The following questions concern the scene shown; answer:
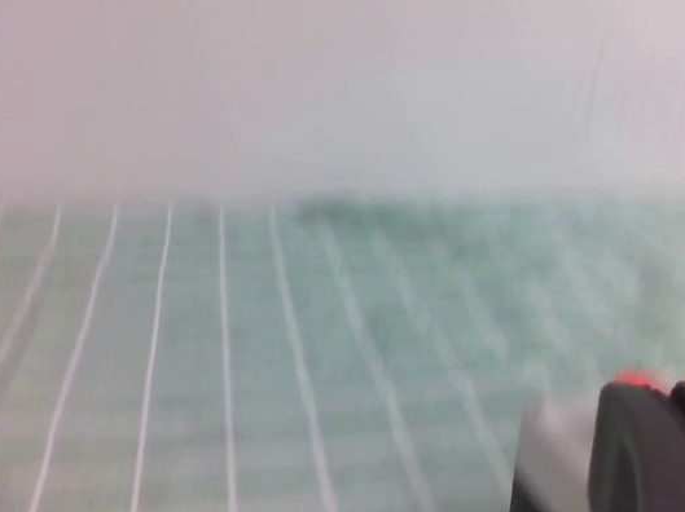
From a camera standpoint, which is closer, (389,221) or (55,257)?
(55,257)

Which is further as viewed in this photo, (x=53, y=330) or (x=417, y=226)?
(x=417, y=226)

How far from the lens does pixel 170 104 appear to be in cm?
74.2

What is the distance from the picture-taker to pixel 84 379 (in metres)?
0.496

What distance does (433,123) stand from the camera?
78.8 cm

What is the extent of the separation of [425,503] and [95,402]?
0.687 ft

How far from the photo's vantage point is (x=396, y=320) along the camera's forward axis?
573 mm

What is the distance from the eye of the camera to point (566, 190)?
837 mm

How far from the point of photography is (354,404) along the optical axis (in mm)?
472

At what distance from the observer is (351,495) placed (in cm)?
39.9

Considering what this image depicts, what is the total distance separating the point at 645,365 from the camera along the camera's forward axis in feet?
1.698

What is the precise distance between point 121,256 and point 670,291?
17.86 inches

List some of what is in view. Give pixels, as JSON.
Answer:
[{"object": "red glow", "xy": [632, 380]}]

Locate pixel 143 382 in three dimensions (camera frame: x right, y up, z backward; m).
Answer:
(-0.125, -0.080, -0.495)

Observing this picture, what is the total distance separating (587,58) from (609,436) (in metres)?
0.743

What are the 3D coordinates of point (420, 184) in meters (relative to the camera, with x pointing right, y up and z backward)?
(0.080, 0.074, -0.812)

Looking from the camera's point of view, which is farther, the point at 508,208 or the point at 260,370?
the point at 508,208

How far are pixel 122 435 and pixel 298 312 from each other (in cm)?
17.7
